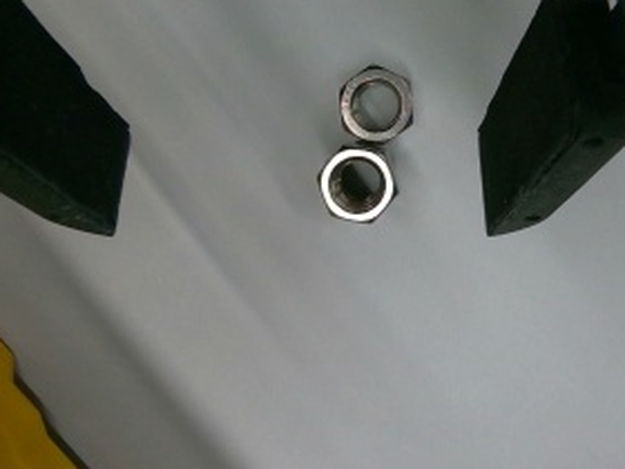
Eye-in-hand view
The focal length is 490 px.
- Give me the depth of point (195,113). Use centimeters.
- 16 centimetres
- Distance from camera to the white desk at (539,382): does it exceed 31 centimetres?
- no
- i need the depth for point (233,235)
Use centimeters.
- 17 centimetres
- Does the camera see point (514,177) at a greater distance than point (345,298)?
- no
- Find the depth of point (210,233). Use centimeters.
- 17 centimetres
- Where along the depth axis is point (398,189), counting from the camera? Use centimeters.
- 15 centimetres
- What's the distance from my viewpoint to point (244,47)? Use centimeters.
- 15 centimetres
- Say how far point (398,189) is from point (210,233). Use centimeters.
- 7 centimetres
